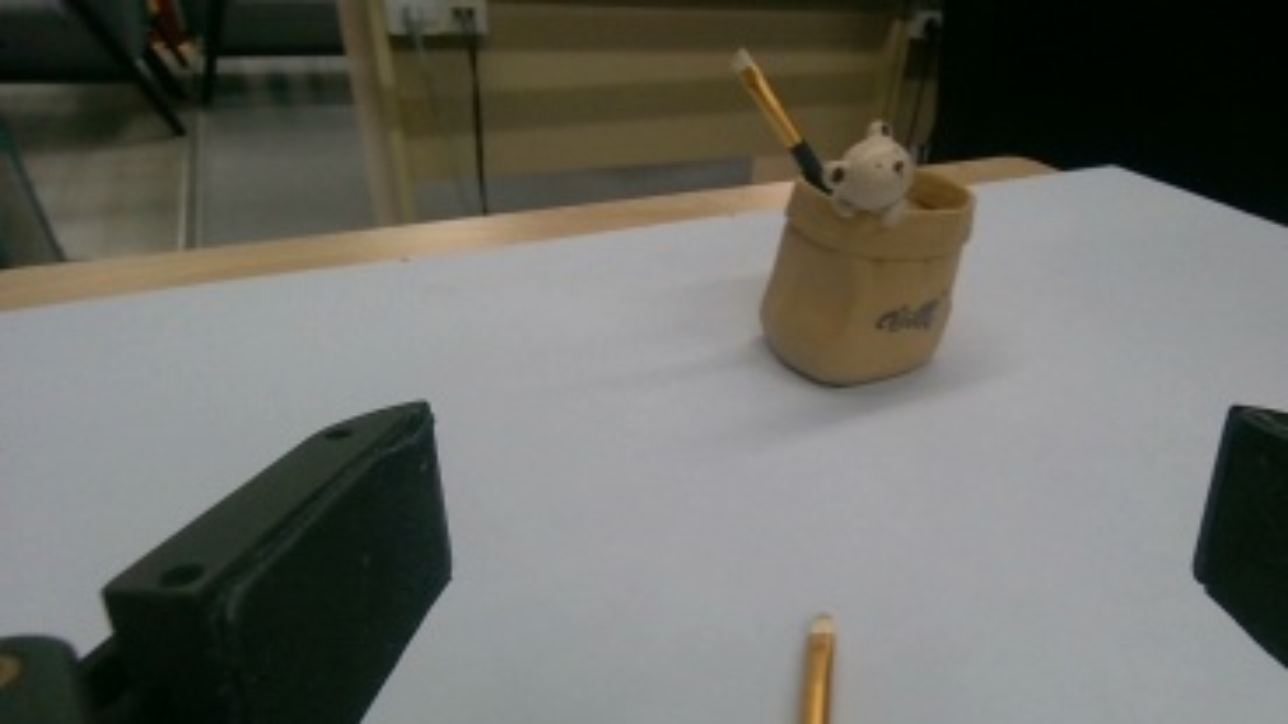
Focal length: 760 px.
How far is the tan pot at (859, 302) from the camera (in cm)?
32.1
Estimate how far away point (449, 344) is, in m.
0.334
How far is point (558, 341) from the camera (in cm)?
34.4
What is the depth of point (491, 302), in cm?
37.0
